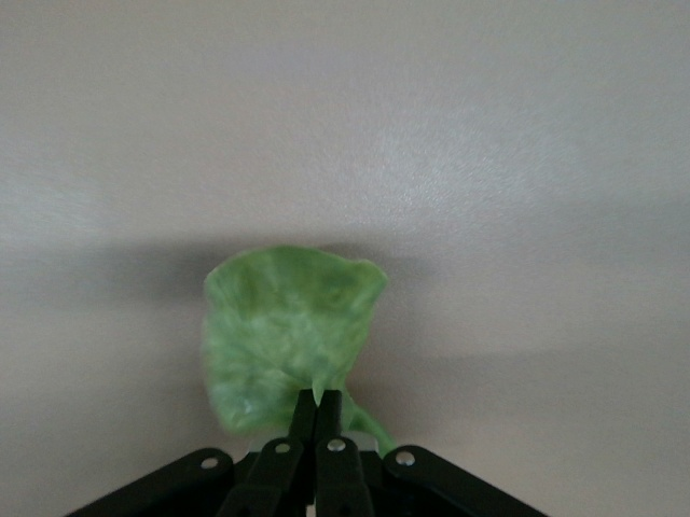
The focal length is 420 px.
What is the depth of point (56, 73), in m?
0.173
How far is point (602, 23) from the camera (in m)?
0.171
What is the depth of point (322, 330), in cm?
15.3
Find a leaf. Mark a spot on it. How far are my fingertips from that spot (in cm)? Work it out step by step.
Where the fingertips would meet: at (320, 411), depth ≈ 16.4 cm
Leaf: at (286, 322), depth ≈ 15.3 cm
Ahead = object depth - fingertip depth = 15.3 - 16.4 = -1.1 cm
Right of the fingertips ≈ -1.2 cm
Down from the fingertips ≈ -3.7 cm
Total distance = √(ahead² + right² + down²) = √((-1.1)² + (-1.2)² + (-3.7)²) = 4.0 cm
